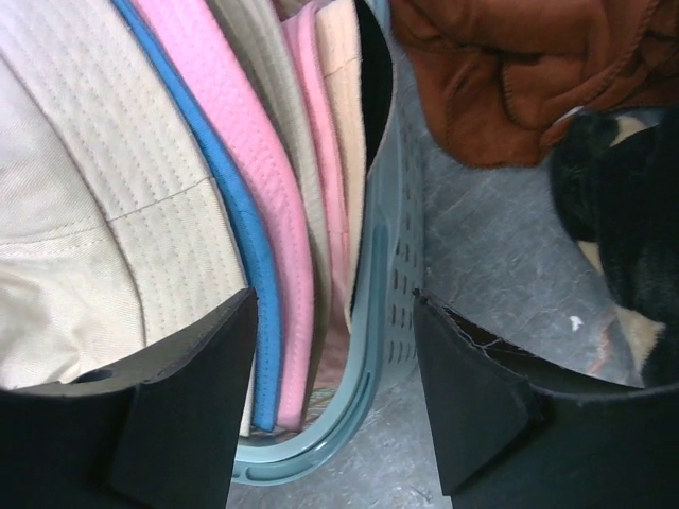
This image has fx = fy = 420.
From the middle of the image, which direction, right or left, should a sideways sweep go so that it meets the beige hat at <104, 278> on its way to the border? left
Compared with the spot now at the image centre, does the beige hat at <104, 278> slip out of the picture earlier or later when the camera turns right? earlier
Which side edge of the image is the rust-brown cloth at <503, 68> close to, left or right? right
